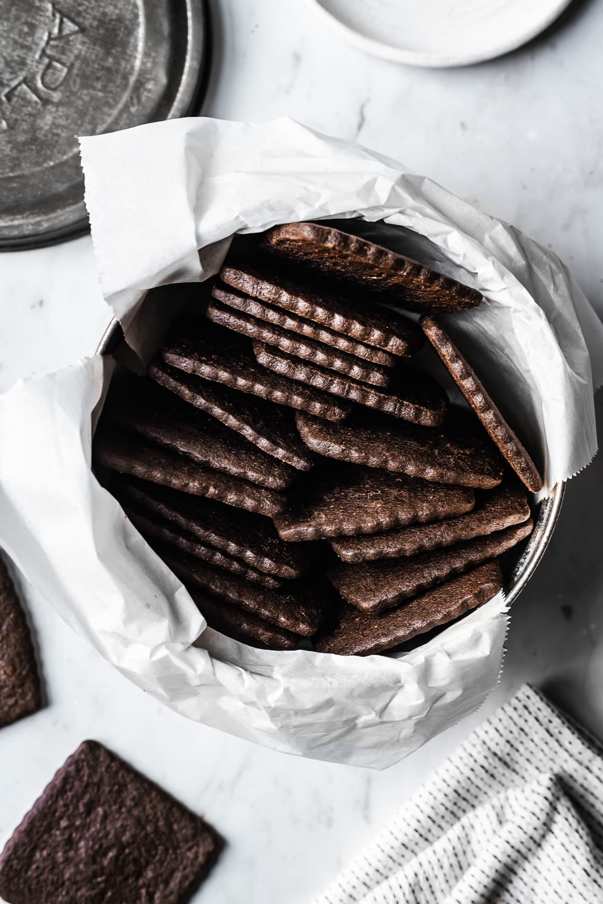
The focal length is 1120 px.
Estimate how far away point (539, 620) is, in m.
0.464
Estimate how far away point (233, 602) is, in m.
0.388
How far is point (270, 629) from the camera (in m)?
0.392
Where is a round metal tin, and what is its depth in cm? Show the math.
Pixel: (539, 509)
Edges: (102, 335), (547, 545)
Apparent size = √((547 - 102)² + (545 - 335)²) = 492 px
Real size ≈ 16.3 cm
Distance from the camera = focal length × real size / apparent size = 1120 × 16.3 / 492 = 37.1 cm
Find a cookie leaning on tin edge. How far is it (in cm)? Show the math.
Pixel: (367, 267)
Edges: (264, 233), (477, 304)
Apparent size = √((477 - 264)² + (304 - 233)²) = 225 px
Real size ≈ 7.0 cm
Distance from the camera = focal length × real size / apparent size = 1120 × 7.0 / 225 = 34.8 cm
